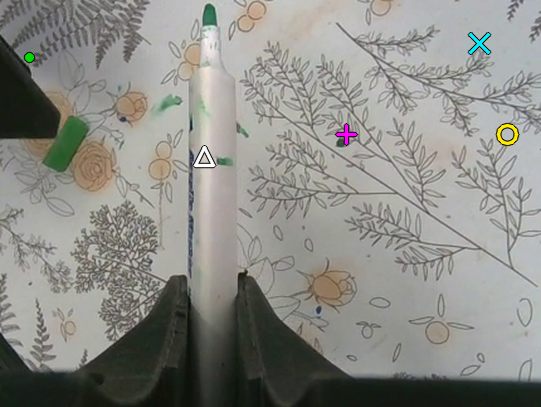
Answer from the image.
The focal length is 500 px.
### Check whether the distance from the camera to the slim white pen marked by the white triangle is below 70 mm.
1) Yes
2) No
2

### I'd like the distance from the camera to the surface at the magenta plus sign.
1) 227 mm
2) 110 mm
1

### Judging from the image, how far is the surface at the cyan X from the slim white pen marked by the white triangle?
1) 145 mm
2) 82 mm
1

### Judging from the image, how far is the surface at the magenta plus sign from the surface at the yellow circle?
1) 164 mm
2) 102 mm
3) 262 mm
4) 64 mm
4

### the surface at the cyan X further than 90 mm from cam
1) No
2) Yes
2

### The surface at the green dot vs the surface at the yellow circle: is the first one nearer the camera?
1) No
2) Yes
1

